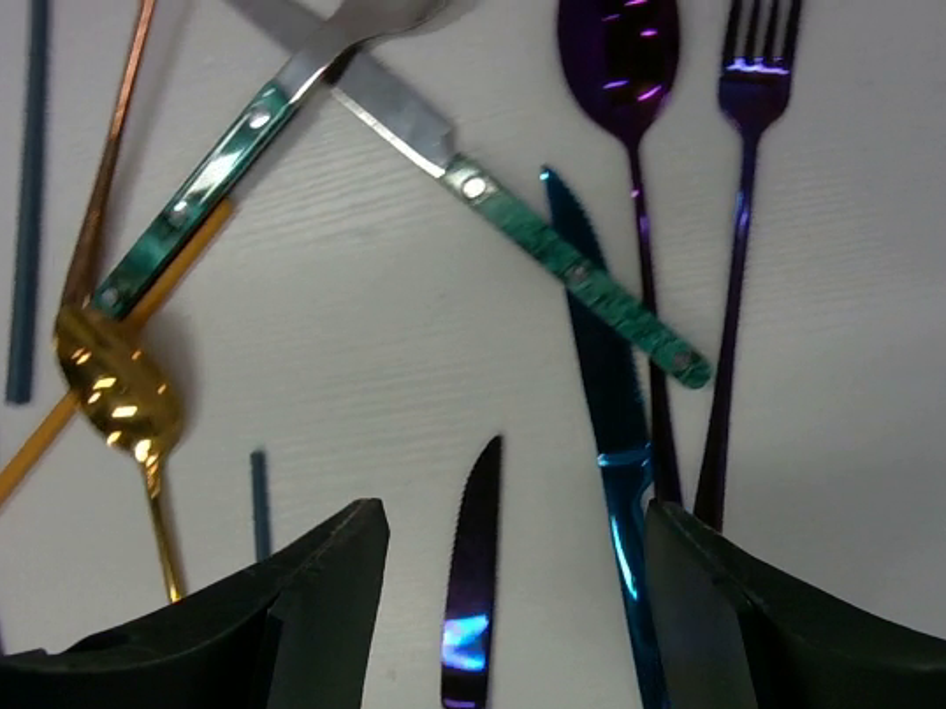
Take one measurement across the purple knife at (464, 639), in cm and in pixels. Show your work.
Actual size ≈ 2.0 cm
Edge pixels: (443, 638), (492, 641)
Apparent size = √((492 - 443)² + (641 - 638)²) = 49 px
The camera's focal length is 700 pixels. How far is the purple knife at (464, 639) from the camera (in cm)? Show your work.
Distance from the camera = focal length × actual size / apparent size = 700 × 2.0 / 49 = 28.6 cm
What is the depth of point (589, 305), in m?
0.236
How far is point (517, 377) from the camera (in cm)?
25.5
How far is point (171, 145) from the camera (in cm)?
25.3
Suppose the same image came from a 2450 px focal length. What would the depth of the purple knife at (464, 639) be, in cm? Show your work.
Distance from the camera = focal length × actual size / apparent size = 2450 × 2.0 / 49 = 100.0 cm
